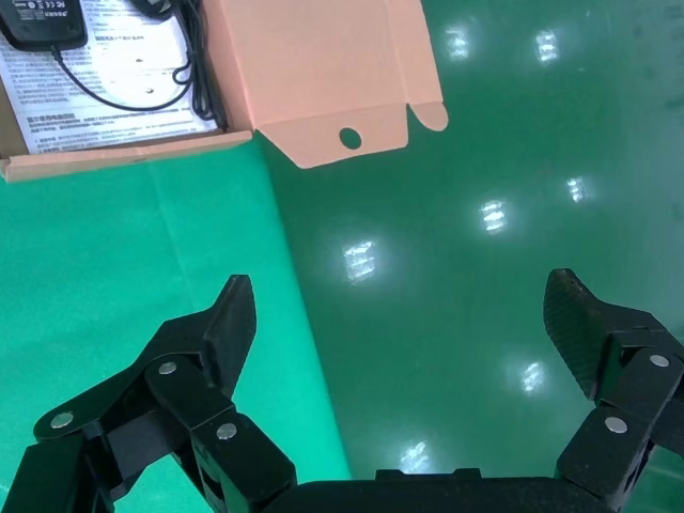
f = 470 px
Tell me if the spot at (570, 249) is farther away than the box at (105, 160).
[A] Yes [B] No

[A]

Work out which of the spot at (313, 241) and the spot at (542, 253) is closer to the camera.
[A] the spot at (313, 241) [B] the spot at (542, 253)

[A]

How far off is the spot at (41, 289) from whoever took this picture?
[A] 35 cm [B] 58 cm

[A]

what is distance of the spot at (464, 295) to the camera
[A] 60 cm [B] 29 cm

[A]

How far away from the viewer does the spot at (55, 261) sit?
[A] 36 cm [B] 72 cm

[A]

the depth at the spot at (127, 53)?
[A] 39 cm [B] 87 cm [C] 58 cm

[A]

Judging from the image, how far is the box at (105, 160) from the spot at (464, 295)?
[A] 20 cm [B] 43 cm

[B]

